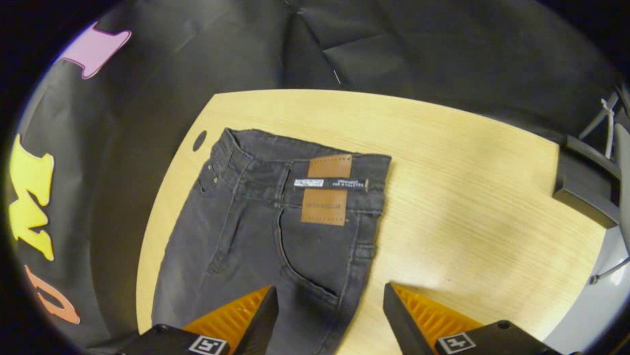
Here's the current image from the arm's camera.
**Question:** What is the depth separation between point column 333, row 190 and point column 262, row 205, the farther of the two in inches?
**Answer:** approx. 1.7 inches

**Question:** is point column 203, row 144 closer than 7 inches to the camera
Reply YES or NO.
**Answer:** NO

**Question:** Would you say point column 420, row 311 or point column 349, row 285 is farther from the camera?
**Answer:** point column 349, row 285

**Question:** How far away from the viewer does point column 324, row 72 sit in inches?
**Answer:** approx. 30.5 inches

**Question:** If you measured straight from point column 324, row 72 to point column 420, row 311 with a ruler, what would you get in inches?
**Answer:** approx. 35.0 inches

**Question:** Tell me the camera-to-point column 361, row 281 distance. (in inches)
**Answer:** approx. 5.9 inches

